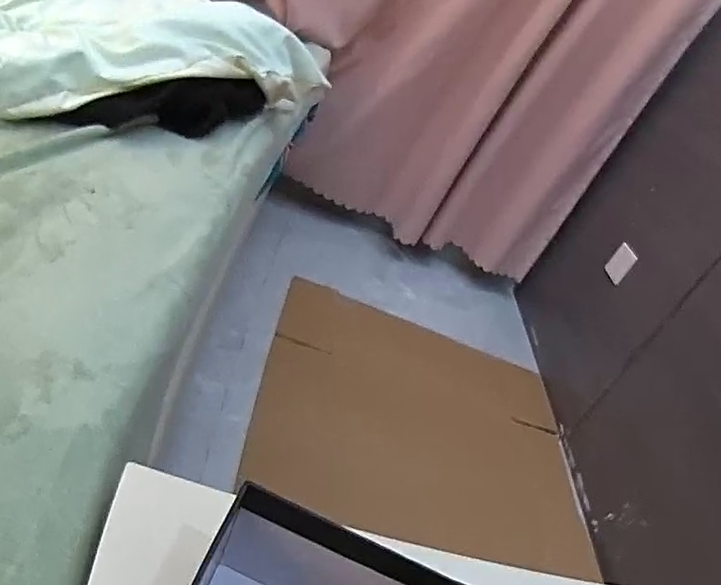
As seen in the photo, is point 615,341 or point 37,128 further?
point 615,341

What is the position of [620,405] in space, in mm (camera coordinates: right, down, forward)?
(525, 216, 1083)

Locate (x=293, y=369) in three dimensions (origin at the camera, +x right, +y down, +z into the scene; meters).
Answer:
(-0.124, 0.137, 1.073)

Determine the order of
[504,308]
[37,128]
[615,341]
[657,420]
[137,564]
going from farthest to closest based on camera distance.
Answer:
[504,308] > [615,341] > [657,420] > [37,128] > [137,564]

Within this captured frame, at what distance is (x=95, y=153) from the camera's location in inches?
20.06

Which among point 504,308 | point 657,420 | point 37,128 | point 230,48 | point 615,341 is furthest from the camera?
point 504,308

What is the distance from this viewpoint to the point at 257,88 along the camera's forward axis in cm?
70.1

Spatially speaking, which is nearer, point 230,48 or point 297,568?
point 297,568

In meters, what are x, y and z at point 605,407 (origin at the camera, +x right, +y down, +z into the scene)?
(0.510, 0.229, 1.127)

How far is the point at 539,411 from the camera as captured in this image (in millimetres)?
1282

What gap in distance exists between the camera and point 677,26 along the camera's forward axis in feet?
4.22

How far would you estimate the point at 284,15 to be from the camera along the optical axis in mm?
1264

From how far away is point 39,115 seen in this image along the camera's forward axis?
501 mm

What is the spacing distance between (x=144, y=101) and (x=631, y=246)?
112.5 cm

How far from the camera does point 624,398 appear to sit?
1079mm

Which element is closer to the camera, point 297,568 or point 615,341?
point 297,568

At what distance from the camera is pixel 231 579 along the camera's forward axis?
0.734 feet

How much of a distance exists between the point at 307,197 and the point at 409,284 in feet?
1.44

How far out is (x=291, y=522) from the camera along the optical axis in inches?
8.13

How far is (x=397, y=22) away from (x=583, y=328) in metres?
0.91

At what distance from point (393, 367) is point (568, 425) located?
16.63 inches

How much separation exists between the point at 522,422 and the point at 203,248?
0.94 m

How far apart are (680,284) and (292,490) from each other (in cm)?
84.6
